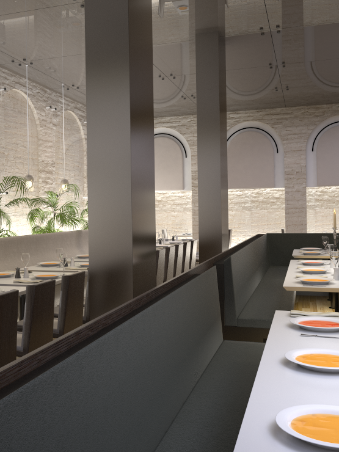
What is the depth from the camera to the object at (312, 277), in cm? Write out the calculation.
Edges: (295, 276), (328, 277)
Actual span across the view ≈ 31.2 cm
Span in the image = √((328 − 295)² + (277 − 276)²) = 33 px
Focal length ≈ 540 px
Distance = focal length × actual span / span in the image = 540 × 31.2 / 33 = 510.5 cm
